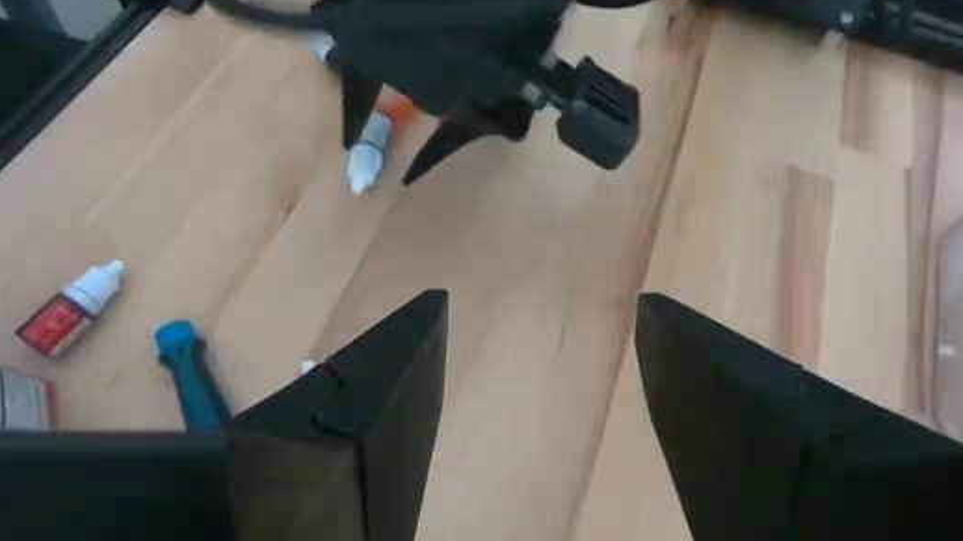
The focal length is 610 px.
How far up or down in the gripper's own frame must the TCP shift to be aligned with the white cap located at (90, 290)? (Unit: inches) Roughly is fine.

down: 3

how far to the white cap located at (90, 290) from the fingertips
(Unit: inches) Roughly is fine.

10

